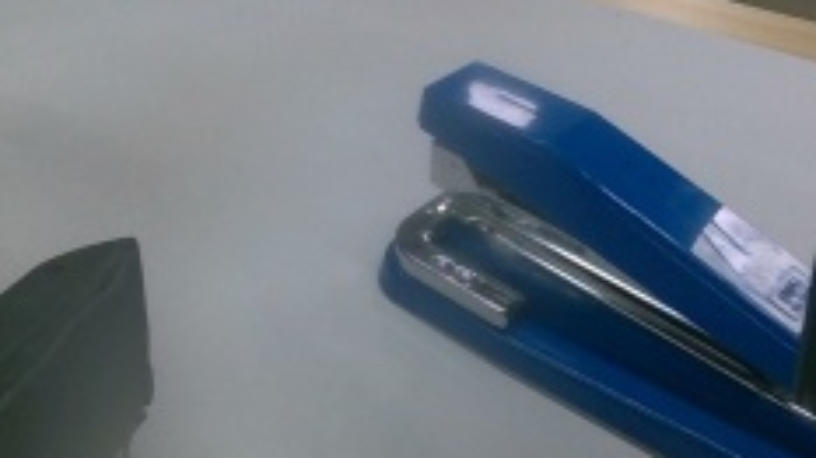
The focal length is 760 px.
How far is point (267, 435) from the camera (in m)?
0.18
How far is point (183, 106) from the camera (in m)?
0.32
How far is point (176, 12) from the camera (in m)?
0.40
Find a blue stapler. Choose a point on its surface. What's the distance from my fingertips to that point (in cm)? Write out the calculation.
Where the fingertips would meet: at (465, 267), depth ≈ 11.2 cm
Blue stapler: at (572, 260), depth ≈ 19.2 cm
Forward = object depth - fingertip depth = 19.2 - 11.2 = 8.0 cm
Right of the fingertips ≈ 3.3 cm
Down from the fingertips ≈ 0.3 cm
Distance = √(forward² + right² + down²) = √(8.0² + 3.3² + 0.3²) = 8.7 cm
